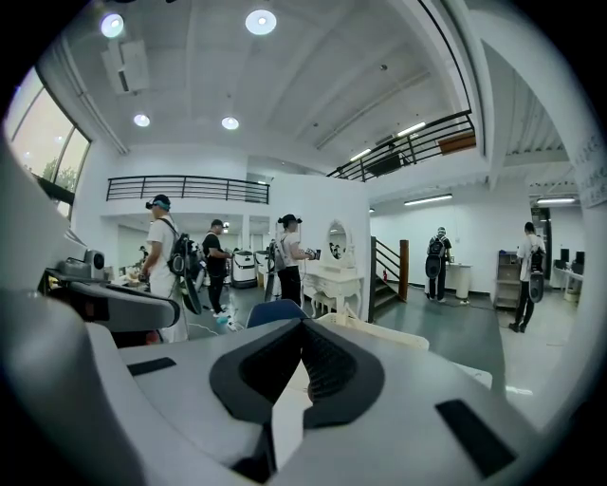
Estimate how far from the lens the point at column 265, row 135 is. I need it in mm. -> 4572
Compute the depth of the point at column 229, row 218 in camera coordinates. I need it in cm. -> 457
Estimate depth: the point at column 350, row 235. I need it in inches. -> 78
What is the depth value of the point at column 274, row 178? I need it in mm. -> 4238
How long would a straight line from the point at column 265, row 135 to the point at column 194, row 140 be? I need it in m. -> 2.54
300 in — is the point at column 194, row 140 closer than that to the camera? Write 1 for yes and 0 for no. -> 1
